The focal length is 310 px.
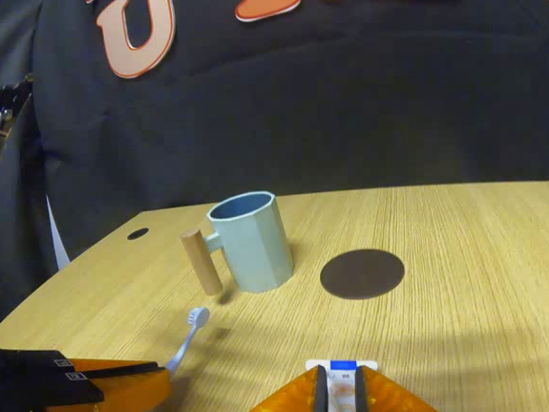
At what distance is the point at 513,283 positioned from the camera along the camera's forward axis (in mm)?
213

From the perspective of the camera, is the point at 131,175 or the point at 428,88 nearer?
the point at 428,88

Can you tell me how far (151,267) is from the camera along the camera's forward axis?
447 mm

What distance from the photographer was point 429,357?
17.9 cm

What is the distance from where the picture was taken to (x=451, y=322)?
20.2 cm

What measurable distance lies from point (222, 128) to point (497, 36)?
1.621ft

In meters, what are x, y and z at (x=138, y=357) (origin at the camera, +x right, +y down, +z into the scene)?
(-0.151, 0.168, 0.260)

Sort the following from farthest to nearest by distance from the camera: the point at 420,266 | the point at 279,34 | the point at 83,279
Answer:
the point at 83,279
the point at 279,34
the point at 420,266

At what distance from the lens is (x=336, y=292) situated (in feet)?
0.926

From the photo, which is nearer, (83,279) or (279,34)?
(279,34)

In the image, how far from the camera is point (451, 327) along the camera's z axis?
0.198 metres

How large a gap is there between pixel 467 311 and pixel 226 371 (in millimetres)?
216

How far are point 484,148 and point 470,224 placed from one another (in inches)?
6.50

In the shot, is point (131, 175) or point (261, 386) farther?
point (131, 175)

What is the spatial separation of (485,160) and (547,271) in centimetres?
26.0

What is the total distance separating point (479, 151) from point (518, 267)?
251 millimetres

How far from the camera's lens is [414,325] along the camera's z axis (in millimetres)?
214

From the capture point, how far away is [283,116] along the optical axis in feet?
1.630

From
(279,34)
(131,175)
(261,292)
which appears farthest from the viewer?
(131,175)

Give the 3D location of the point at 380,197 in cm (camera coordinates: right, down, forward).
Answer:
(16.9, -1.8, 47.0)

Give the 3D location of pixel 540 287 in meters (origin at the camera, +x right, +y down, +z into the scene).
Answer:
(0.244, 0.080, 0.193)

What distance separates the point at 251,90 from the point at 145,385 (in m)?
0.488

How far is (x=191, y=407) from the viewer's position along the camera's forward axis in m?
0.189
